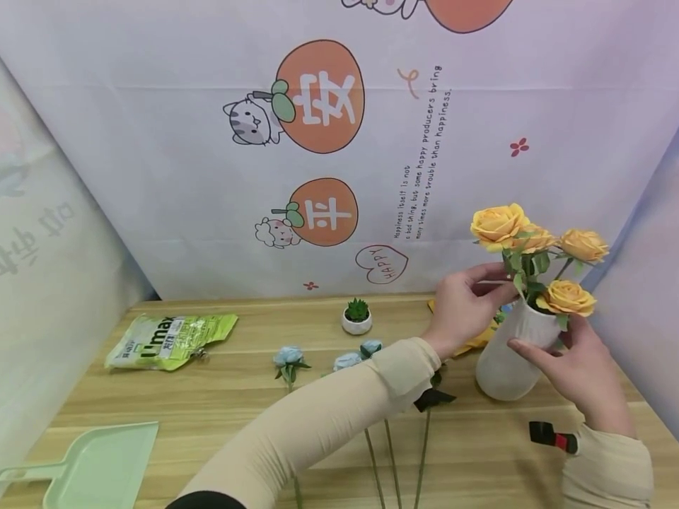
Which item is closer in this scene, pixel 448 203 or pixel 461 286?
pixel 461 286

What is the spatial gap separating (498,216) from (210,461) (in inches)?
15.94

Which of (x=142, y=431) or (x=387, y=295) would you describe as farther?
(x=387, y=295)

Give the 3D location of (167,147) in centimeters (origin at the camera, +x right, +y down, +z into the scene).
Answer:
(-25.8, -18.0, 51.6)

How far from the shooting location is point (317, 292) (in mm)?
780

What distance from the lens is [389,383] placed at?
375mm

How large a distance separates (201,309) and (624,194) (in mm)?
871

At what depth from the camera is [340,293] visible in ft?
2.58

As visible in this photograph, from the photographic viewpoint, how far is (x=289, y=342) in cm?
69.0

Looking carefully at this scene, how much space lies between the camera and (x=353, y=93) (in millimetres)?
467

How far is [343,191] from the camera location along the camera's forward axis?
58.0cm

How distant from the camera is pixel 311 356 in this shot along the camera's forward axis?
0.66m

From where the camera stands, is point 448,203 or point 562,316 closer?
point 562,316

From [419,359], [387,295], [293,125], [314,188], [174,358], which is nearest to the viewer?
[419,359]

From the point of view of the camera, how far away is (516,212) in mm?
349

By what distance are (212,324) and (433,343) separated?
0.48 meters

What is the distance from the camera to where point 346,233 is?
0.65 m

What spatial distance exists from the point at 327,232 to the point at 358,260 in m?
0.10

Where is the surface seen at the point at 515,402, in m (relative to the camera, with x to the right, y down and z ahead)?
(0.299, 0.279, 0.562)

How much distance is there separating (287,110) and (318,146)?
0.07m

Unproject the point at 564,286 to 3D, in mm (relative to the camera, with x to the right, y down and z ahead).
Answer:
(276, 44, 403)

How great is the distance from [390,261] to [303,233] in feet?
0.64

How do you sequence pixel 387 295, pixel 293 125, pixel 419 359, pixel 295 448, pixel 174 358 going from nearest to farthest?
pixel 295 448 → pixel 419 359 → pixel 293 125 → pixel 174 358 → pixel 387 295
